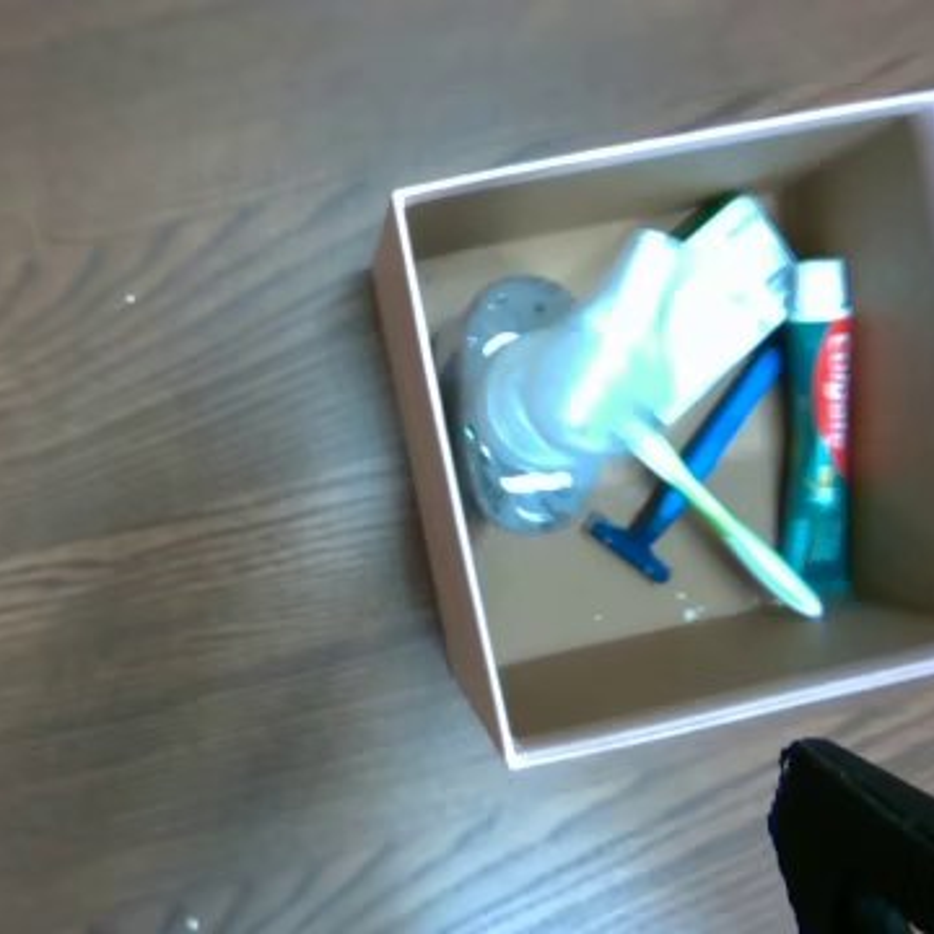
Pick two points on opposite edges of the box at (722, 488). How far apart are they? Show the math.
Actual span ~ 18.9 cm
Edge pixels: (655, 138), (765, 711)
Span in the image = sqrt((765 - 655)**2 + (711 - 138)**2) = 583 px
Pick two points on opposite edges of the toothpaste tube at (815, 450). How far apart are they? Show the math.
Actual span ~ 13.9 cm
Edge pixels: (815, 260), (815, 587)
Span in the image = 587 - 260 = 327 px
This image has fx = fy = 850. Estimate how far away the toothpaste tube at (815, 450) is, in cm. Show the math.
Depth = focal length * actual span / span in the image = 850 * 13.9 / 327 = 36.1 cm
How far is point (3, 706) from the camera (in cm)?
35.8
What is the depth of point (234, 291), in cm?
36.2
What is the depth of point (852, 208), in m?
0.32
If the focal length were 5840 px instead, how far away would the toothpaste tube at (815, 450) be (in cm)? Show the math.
Depth = focal length * actual span / span in the image = 5840 * 13.9 / 327 = 248.2 cm
